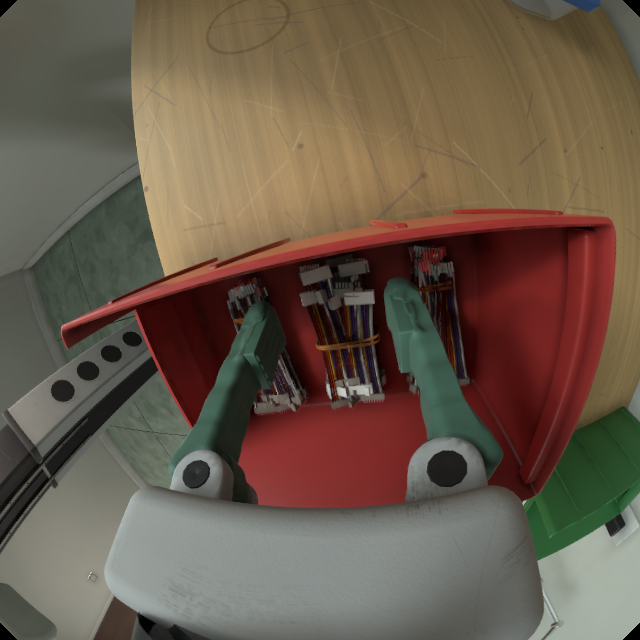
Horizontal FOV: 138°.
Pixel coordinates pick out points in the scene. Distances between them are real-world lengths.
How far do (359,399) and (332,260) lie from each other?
10.8 cm

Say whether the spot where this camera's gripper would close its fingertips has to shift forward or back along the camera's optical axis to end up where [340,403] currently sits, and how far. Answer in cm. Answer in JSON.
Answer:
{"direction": "forward", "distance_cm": 6.1}

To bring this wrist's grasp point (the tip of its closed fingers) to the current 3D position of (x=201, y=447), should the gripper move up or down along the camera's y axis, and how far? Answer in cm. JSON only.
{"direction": "down", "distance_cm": 4.1}

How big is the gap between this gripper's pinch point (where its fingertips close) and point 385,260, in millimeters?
69

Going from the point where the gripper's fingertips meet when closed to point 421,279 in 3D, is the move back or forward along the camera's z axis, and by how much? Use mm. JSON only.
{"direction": "forward", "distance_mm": 19}

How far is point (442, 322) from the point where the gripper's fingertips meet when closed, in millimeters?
80

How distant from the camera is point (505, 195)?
148 mm

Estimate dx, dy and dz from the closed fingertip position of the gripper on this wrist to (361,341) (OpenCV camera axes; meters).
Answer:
(0.021, 0.016, 0.038)

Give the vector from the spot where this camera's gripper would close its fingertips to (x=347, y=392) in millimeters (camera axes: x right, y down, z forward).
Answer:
(14, 55, 54)

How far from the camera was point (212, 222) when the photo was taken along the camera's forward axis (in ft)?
0.603

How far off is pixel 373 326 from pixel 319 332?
1.45 inches

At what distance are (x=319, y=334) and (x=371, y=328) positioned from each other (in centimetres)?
3.5

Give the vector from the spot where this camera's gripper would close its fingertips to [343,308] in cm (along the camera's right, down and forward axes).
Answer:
(0.9, -0.5, 3.3)

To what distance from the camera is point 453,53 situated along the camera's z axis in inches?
4.28

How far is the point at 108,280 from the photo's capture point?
1.064 m

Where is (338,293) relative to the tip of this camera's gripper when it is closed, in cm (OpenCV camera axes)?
(0.5, -1.5, 2.9)

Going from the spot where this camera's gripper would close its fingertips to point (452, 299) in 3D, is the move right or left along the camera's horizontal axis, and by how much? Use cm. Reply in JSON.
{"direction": "right", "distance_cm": 8.0}

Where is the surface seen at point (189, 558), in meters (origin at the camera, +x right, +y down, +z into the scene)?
(-0.024, 0.043, 0.030)

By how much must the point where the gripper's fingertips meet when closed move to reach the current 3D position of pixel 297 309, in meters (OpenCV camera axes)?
(-0.023, -0.006, 0.063)

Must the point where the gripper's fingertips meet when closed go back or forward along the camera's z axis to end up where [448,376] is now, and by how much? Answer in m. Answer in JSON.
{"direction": "back", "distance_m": 0.063}
